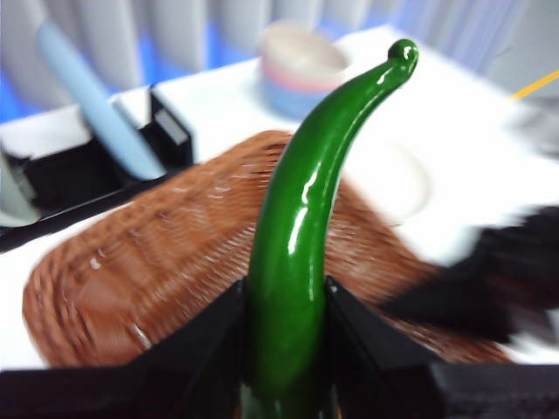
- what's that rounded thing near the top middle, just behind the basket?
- a pink and bluish bowl
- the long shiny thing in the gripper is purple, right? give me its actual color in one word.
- green
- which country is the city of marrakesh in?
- morocco
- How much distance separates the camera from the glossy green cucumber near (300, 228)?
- ~10.8 cm
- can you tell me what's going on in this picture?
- a dark gripper is holding a long, shiny green vegetable-like object over a brown basket on a white surface, with some blurry items behind it.
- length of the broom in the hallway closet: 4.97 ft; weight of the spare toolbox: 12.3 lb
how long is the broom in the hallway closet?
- 4.97 ft
